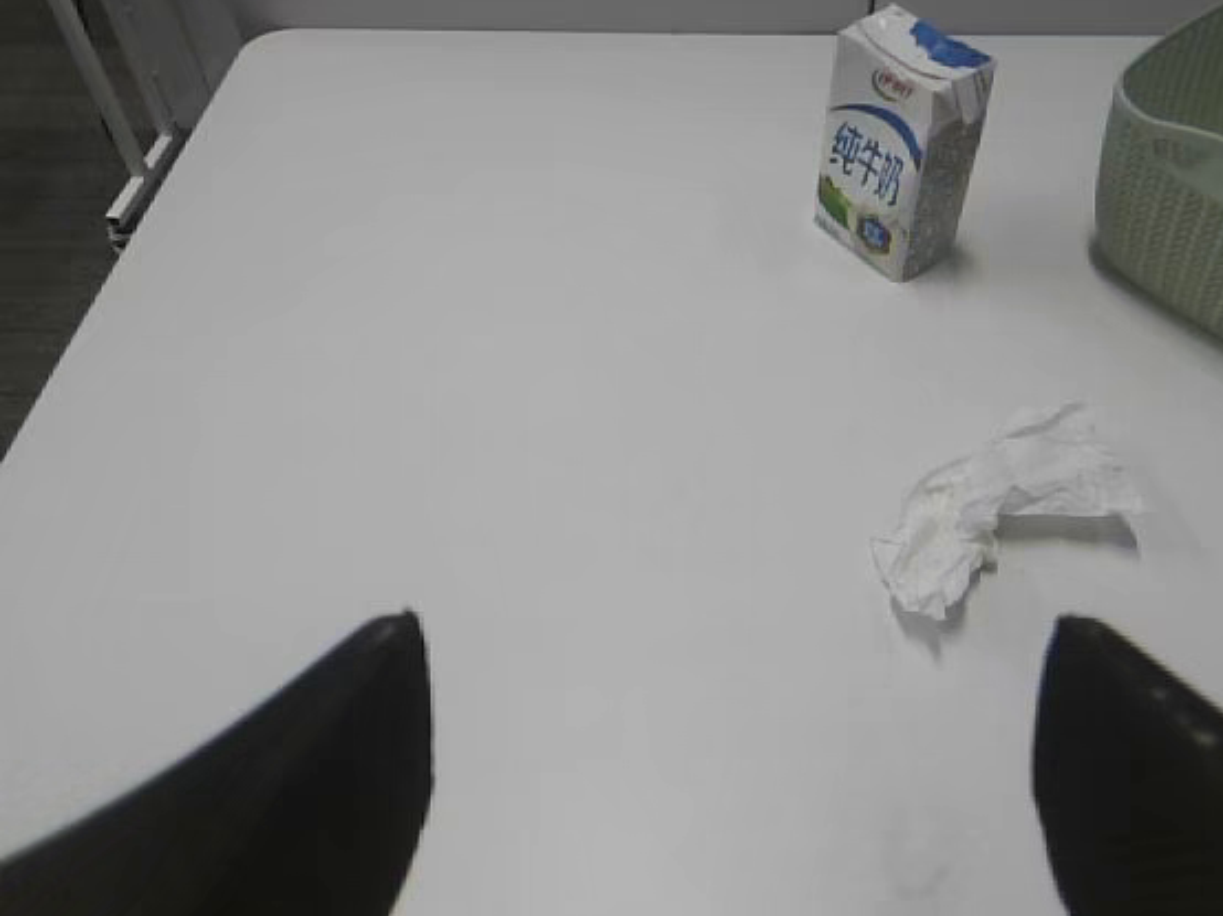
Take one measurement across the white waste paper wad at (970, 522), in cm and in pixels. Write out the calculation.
Real size ≈ 10.6 cm
Edges: (880, 572), (1104, 448)
Apparent size = √((1104 − 880)² + (572 − 448)²) = 256 px
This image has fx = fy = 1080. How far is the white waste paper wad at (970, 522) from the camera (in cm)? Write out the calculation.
Depth = focal length × real size / apparent size = 1080 × 10.6 / 256 = 44.7 cm
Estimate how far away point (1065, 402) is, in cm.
44.7
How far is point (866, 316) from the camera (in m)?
0.52
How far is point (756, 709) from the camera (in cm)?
38.2
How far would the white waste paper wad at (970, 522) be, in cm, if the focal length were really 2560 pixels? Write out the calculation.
Depth = focal length × real size / apparent size = 2560 × 10.6 / 256 = 106.0 cm
